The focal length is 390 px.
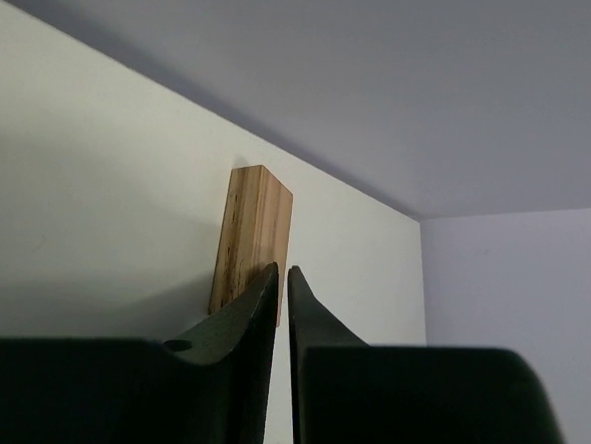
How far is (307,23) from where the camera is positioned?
116 mm

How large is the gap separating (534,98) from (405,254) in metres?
0.35

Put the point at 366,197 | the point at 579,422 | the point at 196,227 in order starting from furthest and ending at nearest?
the point at 579,422
the point at 366,197
the point at 196,227

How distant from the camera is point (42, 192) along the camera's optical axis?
0.295ft

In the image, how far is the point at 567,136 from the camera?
0.763ft

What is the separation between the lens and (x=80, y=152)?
0.10 m

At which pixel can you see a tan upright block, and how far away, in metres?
(253, 236), 0.143 metres

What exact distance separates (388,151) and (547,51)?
0.12m

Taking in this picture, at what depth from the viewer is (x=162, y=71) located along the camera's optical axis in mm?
139

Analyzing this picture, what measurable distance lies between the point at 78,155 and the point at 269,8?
0.07m

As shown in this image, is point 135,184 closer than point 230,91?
Yes

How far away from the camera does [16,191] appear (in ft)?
0.28

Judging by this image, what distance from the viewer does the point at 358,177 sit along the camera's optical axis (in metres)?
0.32

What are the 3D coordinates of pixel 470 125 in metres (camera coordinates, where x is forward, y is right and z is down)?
(0.207, 0.093, -0.051)

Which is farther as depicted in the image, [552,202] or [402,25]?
[552,202]

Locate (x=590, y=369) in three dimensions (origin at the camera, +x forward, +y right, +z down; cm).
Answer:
(58.1, 44.2, 22.0)

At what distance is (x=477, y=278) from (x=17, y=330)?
2.233ft

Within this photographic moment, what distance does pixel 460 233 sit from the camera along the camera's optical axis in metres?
0.67
